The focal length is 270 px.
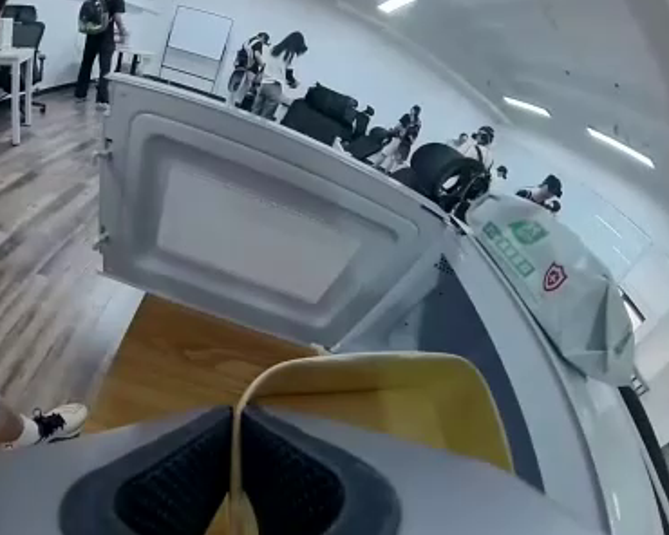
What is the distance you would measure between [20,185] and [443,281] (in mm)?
2219

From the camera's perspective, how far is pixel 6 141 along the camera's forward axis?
3.519 ft

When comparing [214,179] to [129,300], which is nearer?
[214,179]

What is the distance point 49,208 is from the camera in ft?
3.276

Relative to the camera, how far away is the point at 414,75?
471.3 centimetres

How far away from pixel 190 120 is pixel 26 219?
1.653 metres

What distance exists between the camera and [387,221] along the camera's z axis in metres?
0.283

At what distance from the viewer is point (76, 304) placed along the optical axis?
0.803 m

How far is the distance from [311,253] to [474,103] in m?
6.556

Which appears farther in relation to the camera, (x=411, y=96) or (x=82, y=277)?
(x=411, y=96)

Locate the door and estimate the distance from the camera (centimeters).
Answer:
(246, 219), 26.0 centimeters

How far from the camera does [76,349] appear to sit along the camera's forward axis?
698mm

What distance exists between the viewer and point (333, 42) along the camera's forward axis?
4180 millimetres

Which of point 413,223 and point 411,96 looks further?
point 411,96

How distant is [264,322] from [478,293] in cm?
24.8

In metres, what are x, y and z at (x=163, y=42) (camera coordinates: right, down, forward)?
(-2.596, -3.982, 3.269)

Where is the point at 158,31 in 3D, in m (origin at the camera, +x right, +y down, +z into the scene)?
(-2.644, -4.159, 3.132)

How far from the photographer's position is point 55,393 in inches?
21.84
